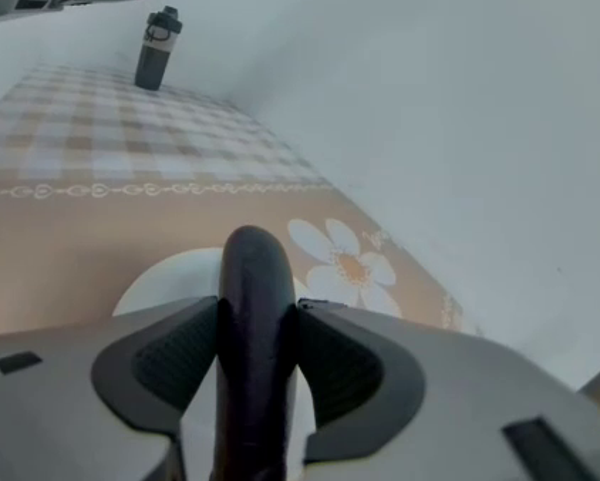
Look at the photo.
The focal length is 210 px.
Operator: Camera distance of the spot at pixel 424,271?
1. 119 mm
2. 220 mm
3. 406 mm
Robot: 3. 406 mm
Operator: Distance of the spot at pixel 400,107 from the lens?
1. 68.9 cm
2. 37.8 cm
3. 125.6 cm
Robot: 2. 37.8 cm
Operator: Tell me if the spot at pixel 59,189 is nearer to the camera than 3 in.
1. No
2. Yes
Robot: 1. No
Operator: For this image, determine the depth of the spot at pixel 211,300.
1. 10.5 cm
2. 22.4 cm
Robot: 1. 10.5 cm
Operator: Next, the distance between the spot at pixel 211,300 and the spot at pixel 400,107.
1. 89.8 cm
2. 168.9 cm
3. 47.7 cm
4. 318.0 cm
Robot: 3. 47.7 cm
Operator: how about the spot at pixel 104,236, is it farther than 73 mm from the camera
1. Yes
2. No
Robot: 1. Yes
